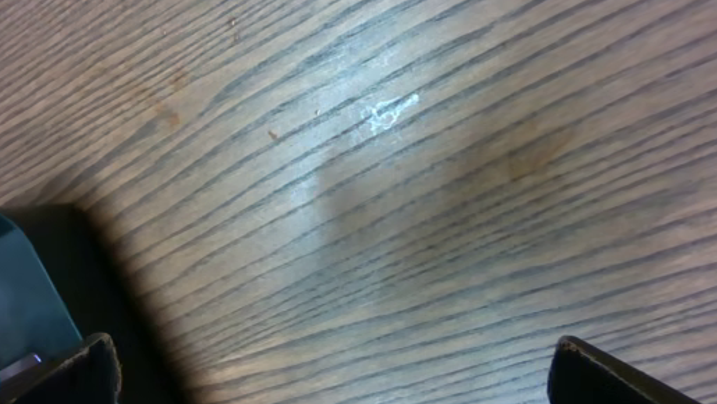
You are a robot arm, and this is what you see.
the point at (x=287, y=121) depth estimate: 19 cm
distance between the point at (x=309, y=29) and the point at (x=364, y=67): 3 cm
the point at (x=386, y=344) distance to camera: 21 cm
